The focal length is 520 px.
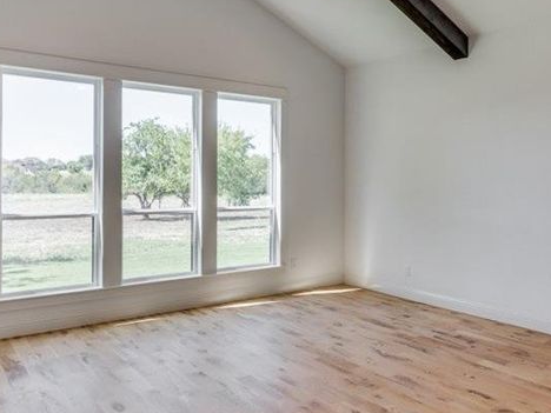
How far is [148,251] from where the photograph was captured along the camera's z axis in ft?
17.6

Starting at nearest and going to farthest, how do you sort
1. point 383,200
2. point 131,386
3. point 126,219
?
point 131,386
point 126,219
point 383,200

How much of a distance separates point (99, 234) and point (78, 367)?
1.48m

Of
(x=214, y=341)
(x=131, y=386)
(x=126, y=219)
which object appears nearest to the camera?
(x=131, y=386)

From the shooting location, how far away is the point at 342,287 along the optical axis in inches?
255

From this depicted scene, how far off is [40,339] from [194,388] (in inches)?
72.0

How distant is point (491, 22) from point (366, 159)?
221cm

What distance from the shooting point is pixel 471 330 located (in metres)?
4.67

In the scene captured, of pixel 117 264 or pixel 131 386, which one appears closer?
pixel 131 386

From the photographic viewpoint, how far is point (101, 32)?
194 inches

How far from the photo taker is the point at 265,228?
6181 mm

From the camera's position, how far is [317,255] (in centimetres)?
648

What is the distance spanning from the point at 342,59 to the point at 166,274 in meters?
3.35

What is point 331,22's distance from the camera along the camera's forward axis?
5.73 metres

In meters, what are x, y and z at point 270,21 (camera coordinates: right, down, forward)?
(-0.05, -2.17, 5.95)

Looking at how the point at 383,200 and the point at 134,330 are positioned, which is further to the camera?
the point at 383,200

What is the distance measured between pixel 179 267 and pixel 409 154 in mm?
2814

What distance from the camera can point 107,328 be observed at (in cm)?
485

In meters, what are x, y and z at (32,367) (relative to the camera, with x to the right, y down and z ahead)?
(-1.72, 1.14, 3.93)

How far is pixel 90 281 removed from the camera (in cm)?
509

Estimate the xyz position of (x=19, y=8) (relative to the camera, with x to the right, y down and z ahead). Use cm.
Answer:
(-219, -171, 453)

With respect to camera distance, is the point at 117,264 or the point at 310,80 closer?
the point at 117,264

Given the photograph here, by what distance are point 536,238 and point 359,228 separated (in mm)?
2304
